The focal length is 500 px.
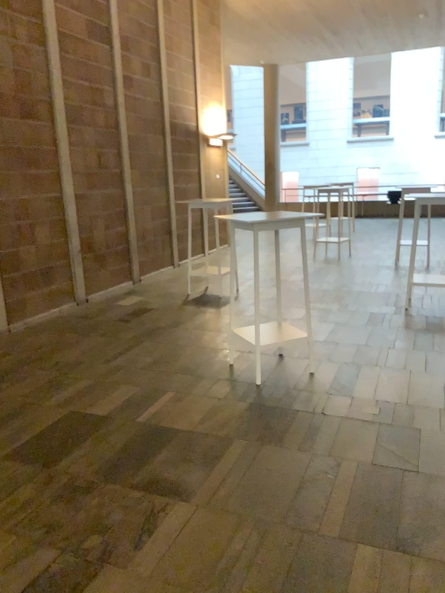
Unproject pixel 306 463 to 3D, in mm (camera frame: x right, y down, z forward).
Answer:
(428, 874, 2570)

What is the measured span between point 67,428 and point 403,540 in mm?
1965

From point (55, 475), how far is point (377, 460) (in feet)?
5.46

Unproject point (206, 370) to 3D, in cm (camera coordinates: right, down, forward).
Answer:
(-13, 59, 382)

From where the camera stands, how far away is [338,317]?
489cm

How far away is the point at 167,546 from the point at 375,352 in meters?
2.58

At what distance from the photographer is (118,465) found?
261 centimetres

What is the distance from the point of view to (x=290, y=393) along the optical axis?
133 inches

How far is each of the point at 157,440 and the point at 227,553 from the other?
97cm

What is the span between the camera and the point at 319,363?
3.87 metres

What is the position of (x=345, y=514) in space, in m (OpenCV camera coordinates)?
(0.53, 0.96, 2.17)

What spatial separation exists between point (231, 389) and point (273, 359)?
0.60m

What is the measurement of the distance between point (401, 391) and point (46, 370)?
2.65m

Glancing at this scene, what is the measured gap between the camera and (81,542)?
2.07 meters

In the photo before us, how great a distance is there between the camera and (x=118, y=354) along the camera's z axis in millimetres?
4215

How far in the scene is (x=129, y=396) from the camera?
11.3 feet

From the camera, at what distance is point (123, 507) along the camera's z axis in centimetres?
228

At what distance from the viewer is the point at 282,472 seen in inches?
98.4
